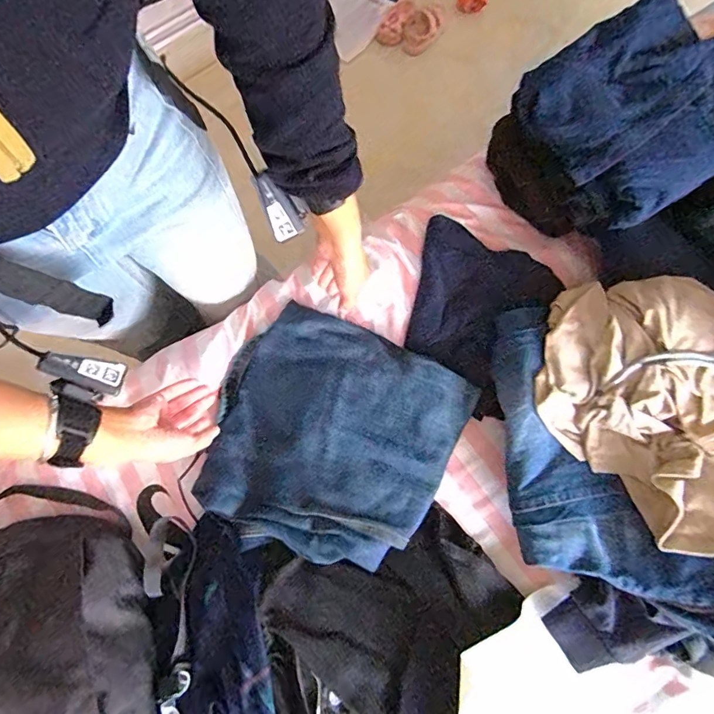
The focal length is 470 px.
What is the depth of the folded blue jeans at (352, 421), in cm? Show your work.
Endpoints: (347, 321), (246, 547)
Physical span ≈ 31.3 cm
Apparent span = √((347 - 246)² + (547 - 321)²) = 248 px
Depth = focal length · physical span / apparent span = 470 · 31.3 / 248 = 59.3 cm
